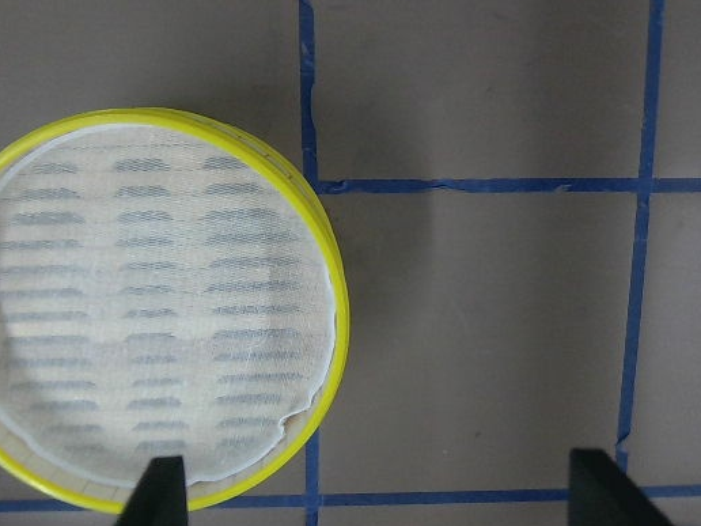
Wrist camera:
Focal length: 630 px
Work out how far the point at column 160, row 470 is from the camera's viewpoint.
approximately 13.7 centimetres

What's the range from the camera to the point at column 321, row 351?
approximately 36.8 centimetres

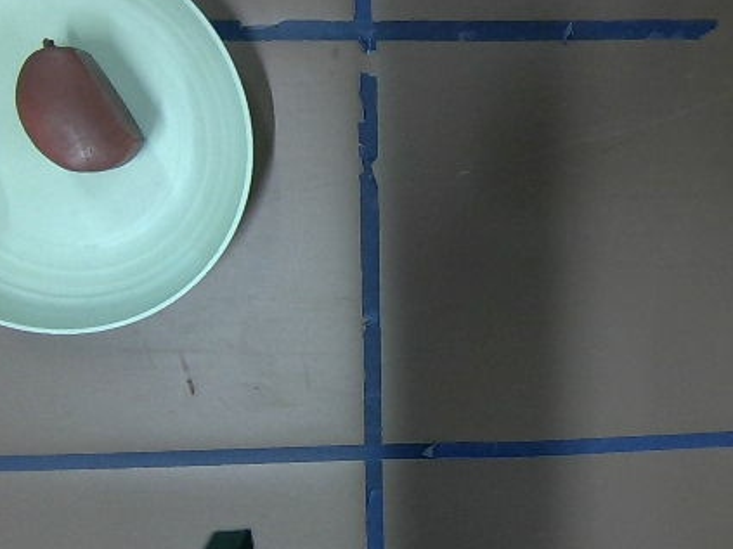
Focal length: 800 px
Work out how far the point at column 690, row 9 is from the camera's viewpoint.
approximately 40.9 centimetres

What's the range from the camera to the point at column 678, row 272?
approximately 44.6 centimetres

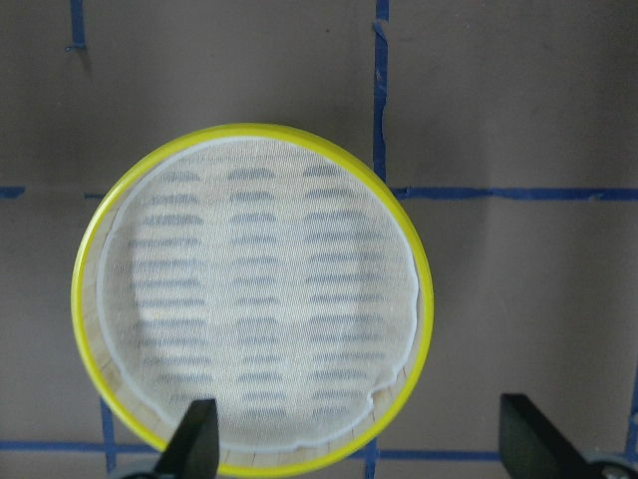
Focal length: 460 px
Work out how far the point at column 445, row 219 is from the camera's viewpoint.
approximately 39.0 centimetres

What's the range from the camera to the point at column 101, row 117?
approximately 38.2 centimetres

